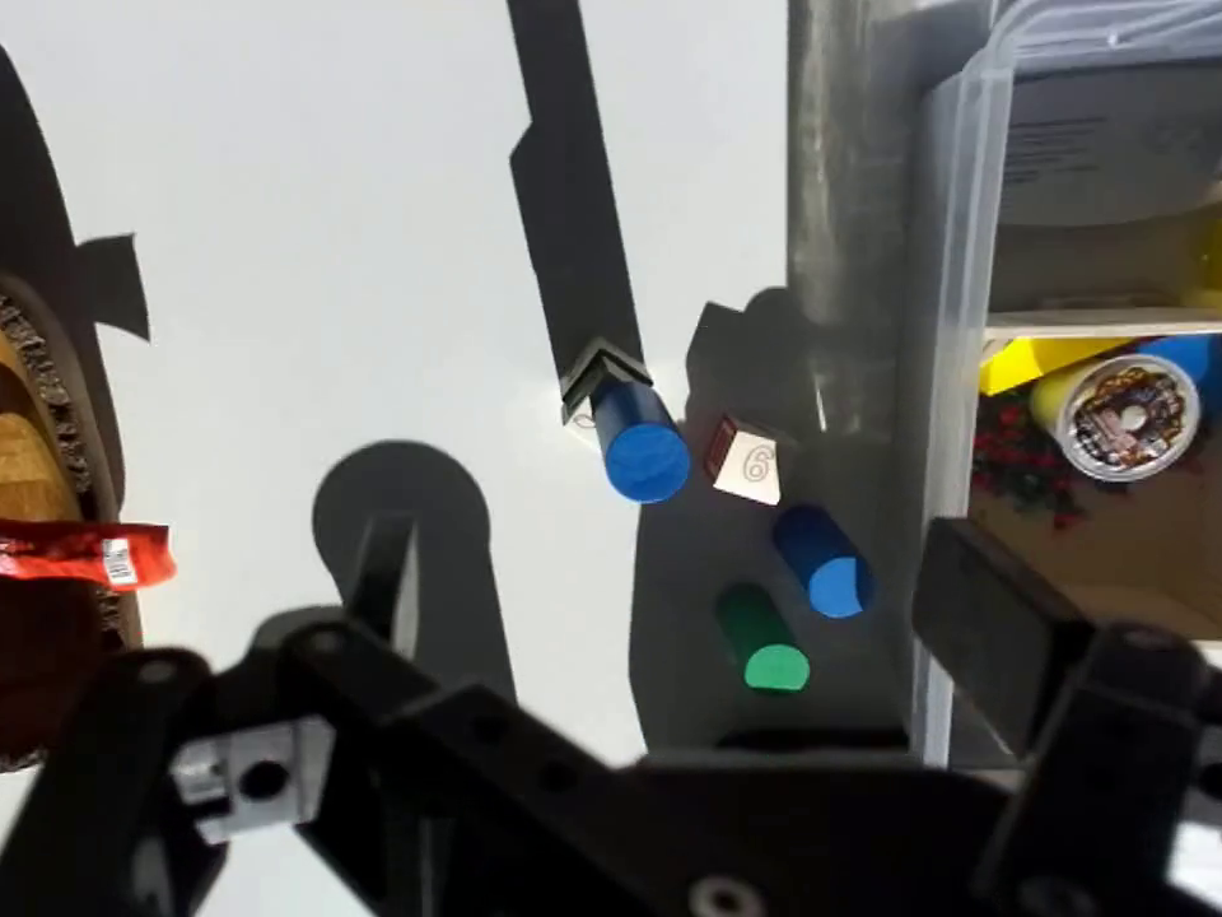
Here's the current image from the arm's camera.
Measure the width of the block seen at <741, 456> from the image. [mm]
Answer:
Roughly 32 mm.
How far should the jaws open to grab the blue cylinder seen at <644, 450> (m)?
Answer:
Roughly 0.027 m.
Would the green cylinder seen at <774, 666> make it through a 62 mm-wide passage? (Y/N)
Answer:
Y.
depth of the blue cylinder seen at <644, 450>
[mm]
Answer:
Roughly 321 mm.
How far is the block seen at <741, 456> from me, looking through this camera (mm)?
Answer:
Roughly 414 mm.
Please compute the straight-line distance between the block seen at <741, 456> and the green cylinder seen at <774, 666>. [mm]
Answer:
Roughly 94 mm.
